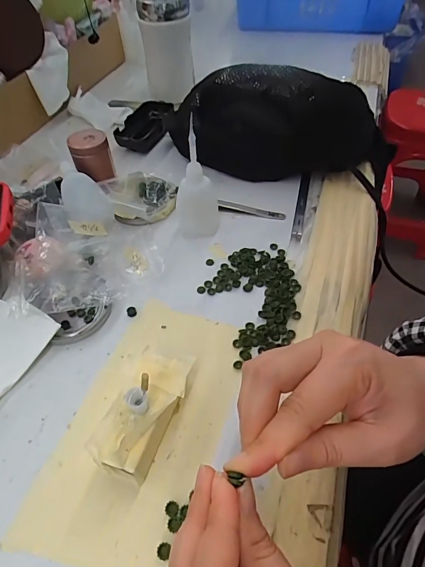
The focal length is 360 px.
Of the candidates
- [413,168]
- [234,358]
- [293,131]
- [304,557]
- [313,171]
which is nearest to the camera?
[304,557]

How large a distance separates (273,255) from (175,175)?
0.21 m

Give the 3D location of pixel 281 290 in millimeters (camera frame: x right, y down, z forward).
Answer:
(65, 6, 342)

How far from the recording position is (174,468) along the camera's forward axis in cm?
25.3

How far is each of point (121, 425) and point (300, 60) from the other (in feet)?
3.24

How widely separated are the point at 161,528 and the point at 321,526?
0.10m

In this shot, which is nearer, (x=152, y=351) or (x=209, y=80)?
(x=152, y=351)

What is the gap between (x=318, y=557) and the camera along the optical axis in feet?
0.72

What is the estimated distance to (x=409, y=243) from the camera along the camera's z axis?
4.512ft

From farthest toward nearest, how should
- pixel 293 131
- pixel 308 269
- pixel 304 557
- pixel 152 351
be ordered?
1. pixel 293 131
2. pixel 308 269
3. pixel 152 351
4. pixel 304 557

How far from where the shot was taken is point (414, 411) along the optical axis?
184 millimetres

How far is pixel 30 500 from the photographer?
0.795 ft

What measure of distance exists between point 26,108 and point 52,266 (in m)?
0.31

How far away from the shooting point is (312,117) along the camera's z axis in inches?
16.04

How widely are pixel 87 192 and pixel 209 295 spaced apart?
176mm

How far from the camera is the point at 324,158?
16.82 inches

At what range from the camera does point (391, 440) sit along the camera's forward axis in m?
0.18

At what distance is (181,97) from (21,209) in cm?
33.8

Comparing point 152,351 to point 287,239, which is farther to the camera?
point 287,239

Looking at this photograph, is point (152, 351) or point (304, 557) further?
point (152, 351)

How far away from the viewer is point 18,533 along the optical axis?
0.23 metres

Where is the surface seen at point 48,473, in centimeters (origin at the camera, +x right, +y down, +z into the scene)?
(-11.5, 13.3, 25.3)

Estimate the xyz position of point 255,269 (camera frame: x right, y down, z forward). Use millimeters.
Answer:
(43, -14, 363)
